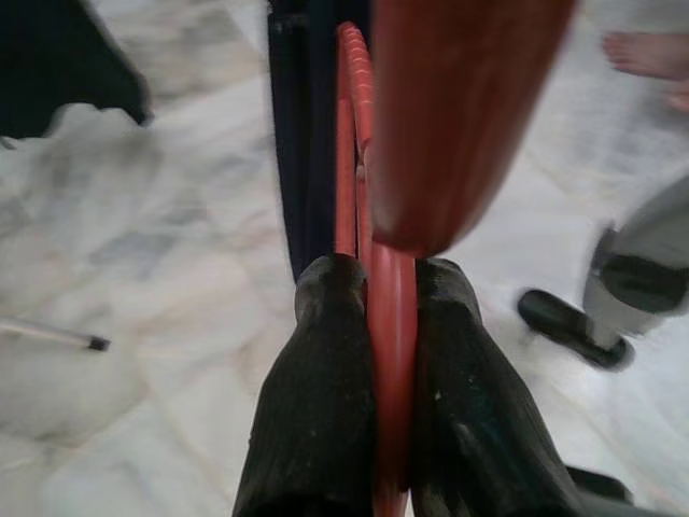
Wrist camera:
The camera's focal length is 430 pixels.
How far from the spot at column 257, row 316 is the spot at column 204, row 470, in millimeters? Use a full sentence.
The real-world distance between the spot at column 204, row 470 and the spot at column 257, row 316 is approximately 273 mm.
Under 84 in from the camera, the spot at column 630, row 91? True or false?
true
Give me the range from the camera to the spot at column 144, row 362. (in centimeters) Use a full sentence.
The distance from the camera to the spot at column 144, row 362 is 79.8 cm.
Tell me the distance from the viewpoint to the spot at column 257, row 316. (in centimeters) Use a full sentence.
The distance between the lens and the spot at column 257, row 316 is 80.3 cm.
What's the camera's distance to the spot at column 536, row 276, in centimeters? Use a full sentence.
From where the picture was taken, the spot at column 536, row 276 is about 76.1 cm away.
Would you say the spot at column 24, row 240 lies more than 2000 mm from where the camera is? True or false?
false
